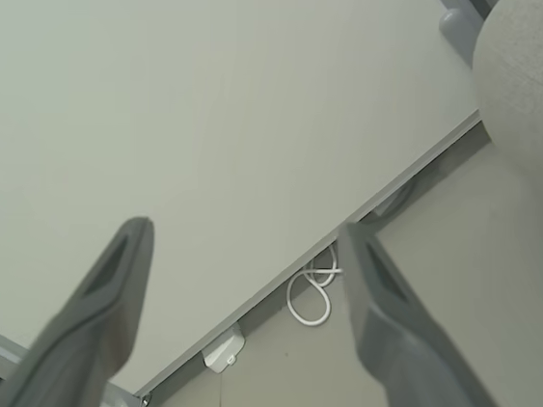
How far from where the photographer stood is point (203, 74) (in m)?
0.696

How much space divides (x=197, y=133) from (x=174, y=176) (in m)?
0.086

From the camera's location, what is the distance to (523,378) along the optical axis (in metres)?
0.552

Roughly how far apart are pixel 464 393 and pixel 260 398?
85.4 cm

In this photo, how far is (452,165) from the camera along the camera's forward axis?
857 mm

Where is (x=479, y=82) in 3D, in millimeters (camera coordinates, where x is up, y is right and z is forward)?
(108, 185, 430)

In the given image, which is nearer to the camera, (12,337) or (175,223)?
(175,223)

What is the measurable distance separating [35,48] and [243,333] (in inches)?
26.73

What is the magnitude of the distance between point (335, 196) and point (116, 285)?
0.755 metres

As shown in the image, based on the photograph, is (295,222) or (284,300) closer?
(295,222)

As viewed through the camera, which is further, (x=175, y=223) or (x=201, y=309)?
(x=201, y=309)

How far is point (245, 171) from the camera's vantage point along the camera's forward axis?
783 millimetres

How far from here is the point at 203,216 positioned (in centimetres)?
81.7

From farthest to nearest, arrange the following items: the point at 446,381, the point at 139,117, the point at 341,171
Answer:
the point at 341,171 → the point at 139,117 → the point at 446,381

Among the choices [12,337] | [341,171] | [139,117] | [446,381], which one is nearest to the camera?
[446,381]

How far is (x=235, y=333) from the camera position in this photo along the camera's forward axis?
39.27 inches

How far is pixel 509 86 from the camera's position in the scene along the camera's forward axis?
36.6 cm

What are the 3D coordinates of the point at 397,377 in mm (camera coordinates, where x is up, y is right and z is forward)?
(-28, 20, 76)

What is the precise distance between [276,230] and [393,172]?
0.226 meters

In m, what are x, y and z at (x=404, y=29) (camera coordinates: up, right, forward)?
(0.254, 0.192, 0.698)

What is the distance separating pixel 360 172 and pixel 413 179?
0.160 m

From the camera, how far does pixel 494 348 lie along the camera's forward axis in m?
0.598

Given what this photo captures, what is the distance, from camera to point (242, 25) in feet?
2.190
